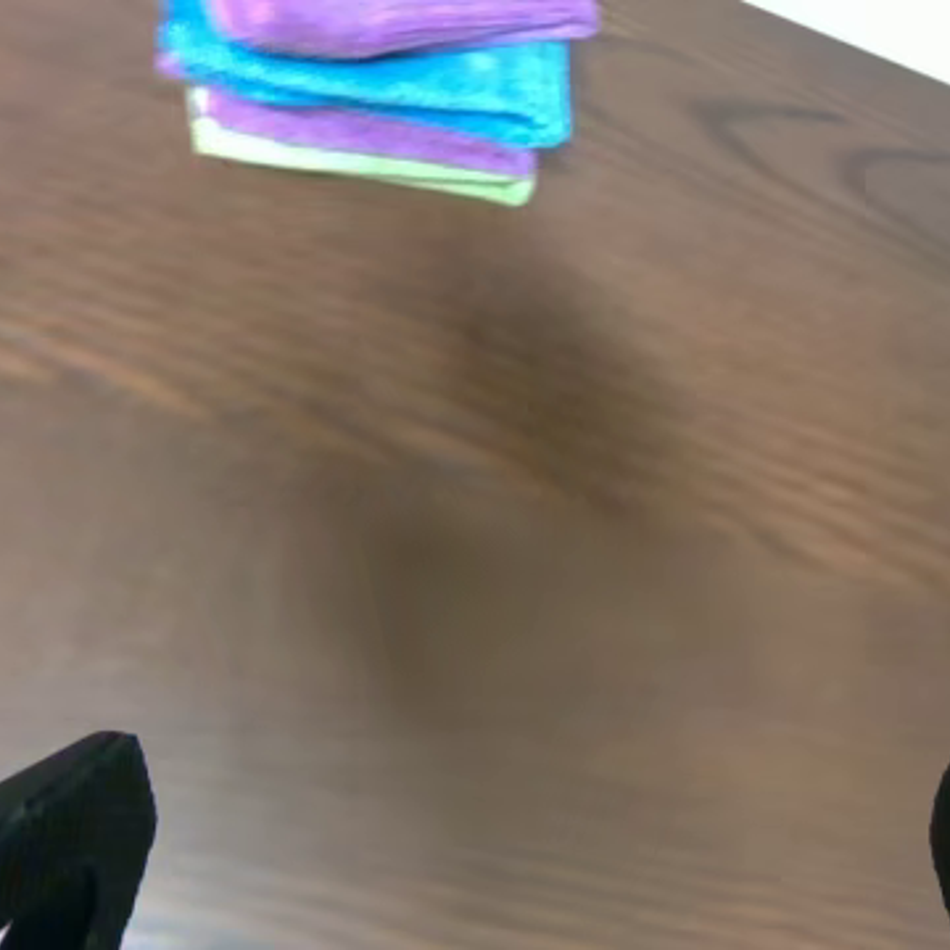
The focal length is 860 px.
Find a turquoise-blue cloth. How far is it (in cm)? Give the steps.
Pixel: (489, 93)
Edge pixels: (162, 51), (568, 98)
Size in pixels = √((568 - 162)² + (98 - 51)²) = 409 px
Real size ≈ 15.9 cm
Distance = focal length · real size / size in pixels = 860 · 15.9 / 409 = 33.4 cm
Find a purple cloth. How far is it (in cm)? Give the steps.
Pixel: (325, 127)
Edge pixels: (203, 108), (535, 160)
Size in pixels = √((535 - 203)² + (160 - 108)²) = 336 px
Real size ≈ 14.1 cm
Distance = focal length · real size / size in pixels = 860 · 14.1 / 336 = 36.1 cm
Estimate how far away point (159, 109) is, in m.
0.377
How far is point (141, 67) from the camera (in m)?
0.381
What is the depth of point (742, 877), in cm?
34.2
